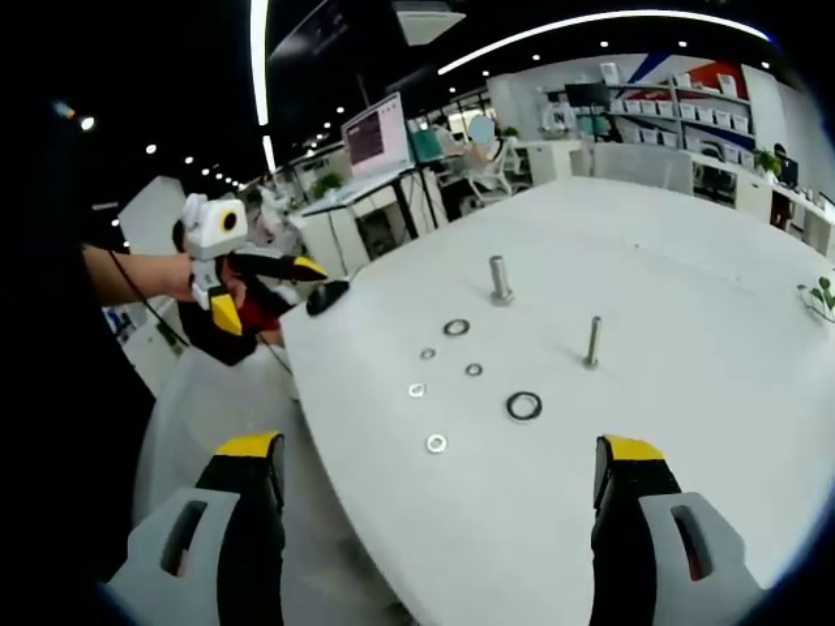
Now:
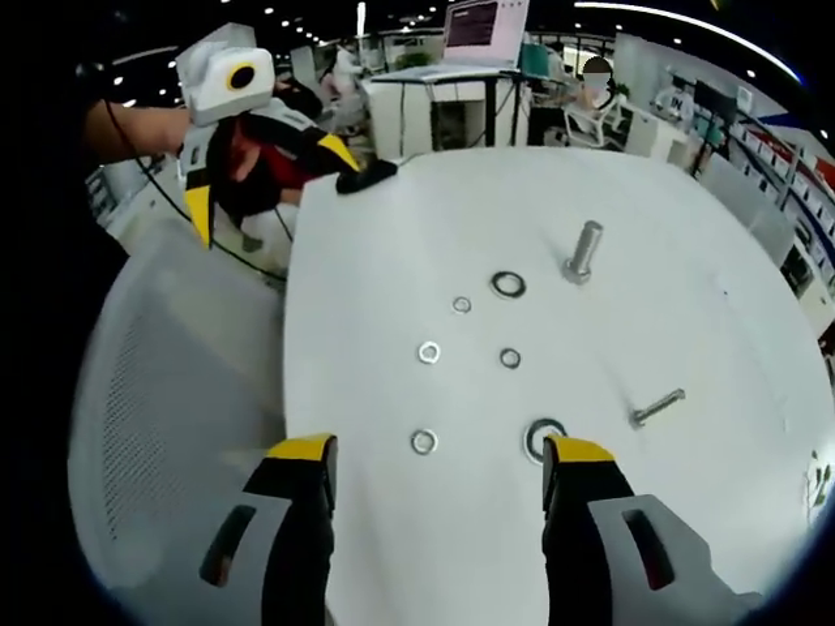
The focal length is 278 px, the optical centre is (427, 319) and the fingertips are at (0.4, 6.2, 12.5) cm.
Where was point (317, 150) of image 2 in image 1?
[295, 269]
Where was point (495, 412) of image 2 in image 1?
[477, 405]
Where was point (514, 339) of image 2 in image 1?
[473, 357]
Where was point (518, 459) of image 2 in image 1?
[508, 425]
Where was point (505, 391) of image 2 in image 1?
[479, 389]
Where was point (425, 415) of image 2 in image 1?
[429, 427]
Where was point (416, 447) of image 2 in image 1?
[431, 450]
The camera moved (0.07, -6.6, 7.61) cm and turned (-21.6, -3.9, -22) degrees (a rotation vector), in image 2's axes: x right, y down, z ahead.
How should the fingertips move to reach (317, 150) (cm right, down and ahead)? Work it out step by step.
Match in image 1: (295, 269)
Lens distortion: too large to triangulate
Depth by eye ≈ 19.6 cm
Right of the camera ≈ -9.6 cm
Down from the camera ≈ -14.8 cm
From the fingertips = (right, down, depth) − fingertips = (-9.6, -14.8, 19.6) − (0.4, 6.2, 12.5) = (-10.0, -21.0, 7.1) cm
Between the fingers? no
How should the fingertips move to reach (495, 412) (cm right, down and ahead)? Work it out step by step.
Match in image 1: (477, 405)
Lens distortion: small
Without the rotation = (477, 405) rotated by (21.6, 3.9, 22) degrees = (478, 316)
Parallax in y = 316 − 412 = -96 px
Pixels from centre = 316 − 319 = -3 px
Depth = (focal length × move down − pixels from centre × move ahead) ÷ parallax = (278 × (-6.6) − (-3) × 7.61) ÷ (-96) = (-1834.8 − (-22.83)) ÷ (-96) = -1811.97 ÷ (-96) = 18.9 cm
Right of the camera ≈ 4.9 cm
Down from the camera ≈ 6.8 cm
From the fingertips = (right, down, depth) − fingertips = (4.9, 6.8, 18.9) − (0.4, 6.2, 12.5) = (4.5, 0.6, 6.4) cm
Between the fingers? no
